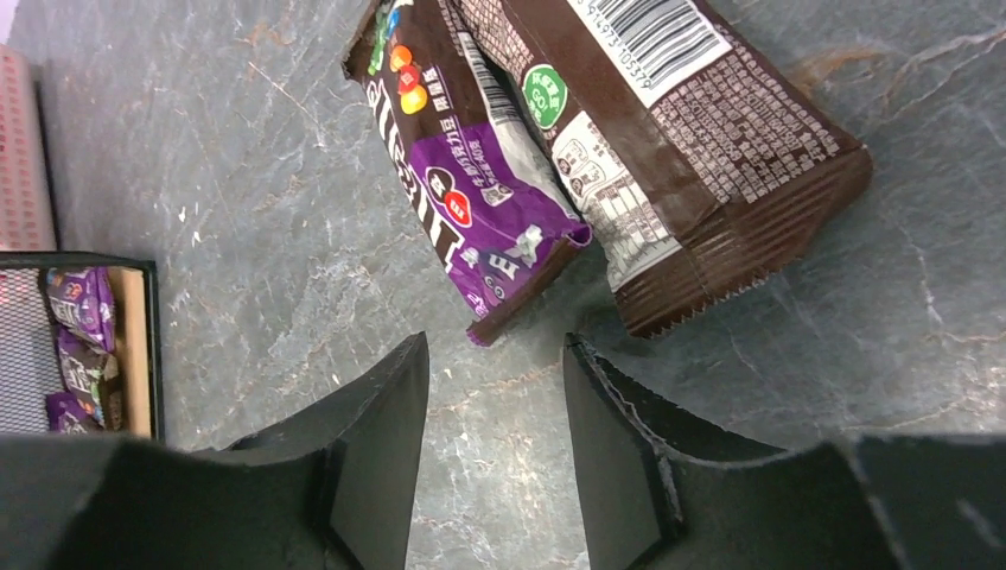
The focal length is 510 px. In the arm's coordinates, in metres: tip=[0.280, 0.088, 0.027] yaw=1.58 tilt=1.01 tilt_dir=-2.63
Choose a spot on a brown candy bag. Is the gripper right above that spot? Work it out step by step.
Brown candy bag: pixel (711, 169)
Spot straight below the gripper: (535, 336)
Gap right in the image ≈ 0.059 m
Gap up in the image ≈ 0.044 m
Image right, in the arm's axes = (cos(yaw), sin(yaw)) = (cos(1.58), sin(1.58)) = (-0.009, 1.000)
Image up, in the arm's axes = (-sin(yaw), cos(yaw)) = (-1.000, -0.009)
Move = gap right · image right + gap up · image up = 0.059 · (-0.009, 1.000) + 0.044 · (-1.000, -0.009) = (-0.045, 0.059) m
Target = tip + move = (0.280, 0.088) + (-0.045, 0.059) = (0.235, 0.147) m
Length of the move = √((-0.045)² + 0.059²) = 0.074 m
Lined up (within 0.02 m)? 0.074 ≥ 0.02, so no
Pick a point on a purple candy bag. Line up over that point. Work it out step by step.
Purple candy bag: pixel (78, 290)
Spot straight below the gripper: (535, 336)
Gap right in the image ≈ -0.361 m
Gap up in the image ≈ 0.004 m
Image right, in the arm's axes = (cos(yaw), sin(yaw)) = (cos(1.58), sin(1.58)) = (-0.009, 1.000)
Image up, in the arm's axes = (-sin(yaw), cos(yaw)) = (-1.000, -0.009)
Move = gap right · image right + gap up · image up = -0.361 · (-0.009, 1.000) + 0.004 · (-1.000, -0.009) = (-0.001, -0.361) m
Target = tip + move = (0.280, 0.088) + (-0.001, -0.361) = (0.279, -0.273) m
Length of the move = √((-0.001)² + (-0.361)²) = 0.361 m
Already lined up (within 0.02 m)? 0.361 ≥ 0.02, so no
